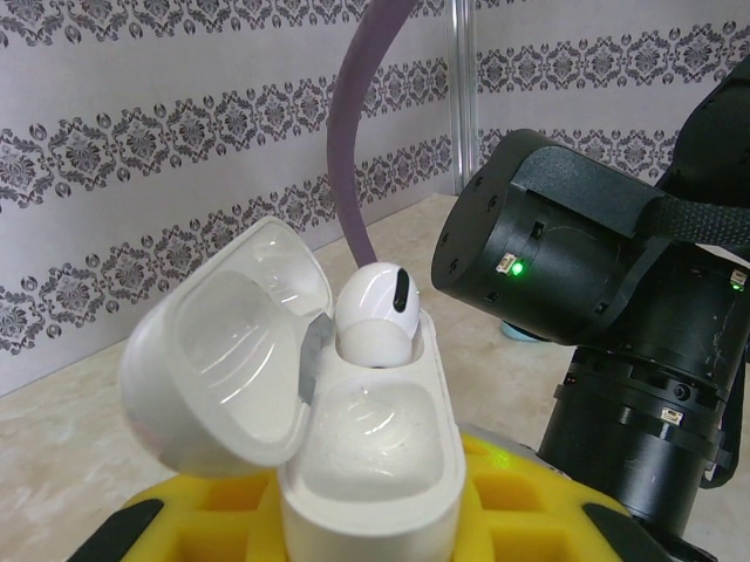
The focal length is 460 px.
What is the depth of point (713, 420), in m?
0.17
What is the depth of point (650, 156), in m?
0.69
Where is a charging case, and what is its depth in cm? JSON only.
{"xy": [238, 386], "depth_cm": 5.8}
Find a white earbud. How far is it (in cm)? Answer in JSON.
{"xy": [376, 316], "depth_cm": 7.7}
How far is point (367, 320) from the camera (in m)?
0.08
